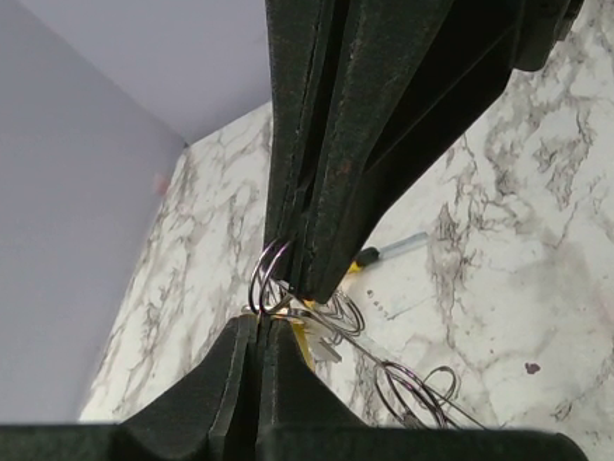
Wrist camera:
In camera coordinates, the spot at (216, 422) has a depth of 78 millimeters.
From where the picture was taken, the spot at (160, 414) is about 81 millimeters away.
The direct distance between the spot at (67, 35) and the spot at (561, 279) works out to 756 millimeters.
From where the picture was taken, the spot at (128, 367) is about 659 millimeters away.
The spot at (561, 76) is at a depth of 471 millimeters.
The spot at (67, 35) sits 811 millimeters from the camera.
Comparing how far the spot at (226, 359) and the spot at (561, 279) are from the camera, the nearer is the spot at (226, 359).
